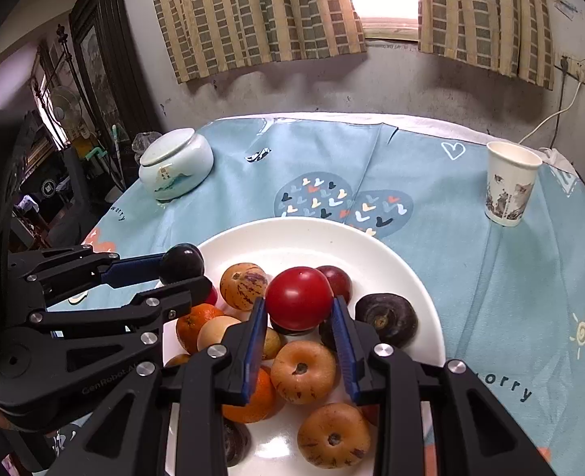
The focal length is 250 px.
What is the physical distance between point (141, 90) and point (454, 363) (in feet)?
5.51

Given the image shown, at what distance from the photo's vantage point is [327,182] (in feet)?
1.05

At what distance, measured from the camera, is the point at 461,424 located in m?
0.04

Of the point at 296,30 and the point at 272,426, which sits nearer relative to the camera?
the point at 272,426

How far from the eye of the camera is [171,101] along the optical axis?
1.17 metres

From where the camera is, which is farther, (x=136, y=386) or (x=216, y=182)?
(x=216, y=182)

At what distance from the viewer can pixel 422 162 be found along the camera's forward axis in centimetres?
30.4

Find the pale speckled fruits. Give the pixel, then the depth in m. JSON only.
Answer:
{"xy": [304, 371], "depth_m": 0.143}

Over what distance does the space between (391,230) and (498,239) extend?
0.13 metres

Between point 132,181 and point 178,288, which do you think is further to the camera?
point 132,181

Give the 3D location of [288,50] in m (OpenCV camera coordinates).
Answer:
(-0.020, -0.594, 0.623)

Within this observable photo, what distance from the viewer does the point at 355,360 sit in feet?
0.23

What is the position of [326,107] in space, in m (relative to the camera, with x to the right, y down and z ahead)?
(0.134, -0.529, 0.905)

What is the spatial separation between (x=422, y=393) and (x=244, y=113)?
4.051 ft

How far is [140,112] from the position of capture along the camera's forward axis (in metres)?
1.15

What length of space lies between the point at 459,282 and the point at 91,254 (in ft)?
0.97

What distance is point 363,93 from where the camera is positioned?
795 millimetres

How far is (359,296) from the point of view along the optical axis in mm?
194

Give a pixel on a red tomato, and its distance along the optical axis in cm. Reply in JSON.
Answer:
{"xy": [300, 298], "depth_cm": 10.7}
